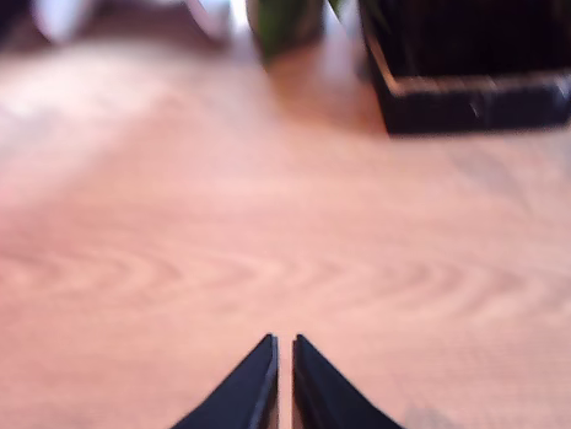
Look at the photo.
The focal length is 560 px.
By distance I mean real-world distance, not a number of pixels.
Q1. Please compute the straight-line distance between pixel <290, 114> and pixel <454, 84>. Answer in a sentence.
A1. I'd say 10.9 cm.

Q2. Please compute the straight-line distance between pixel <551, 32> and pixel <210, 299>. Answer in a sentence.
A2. I'd say 28.1 cm.

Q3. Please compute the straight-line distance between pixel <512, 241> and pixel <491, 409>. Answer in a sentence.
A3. I'd say 9.8 cm.

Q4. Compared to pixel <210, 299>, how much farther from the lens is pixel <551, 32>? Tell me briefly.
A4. Approximately 8.6 cm.

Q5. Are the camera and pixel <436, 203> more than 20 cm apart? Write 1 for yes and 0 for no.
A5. 1

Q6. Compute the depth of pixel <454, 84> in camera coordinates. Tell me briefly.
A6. Estimated at 33.0 cm.

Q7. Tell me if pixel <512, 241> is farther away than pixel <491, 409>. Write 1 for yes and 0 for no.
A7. 1

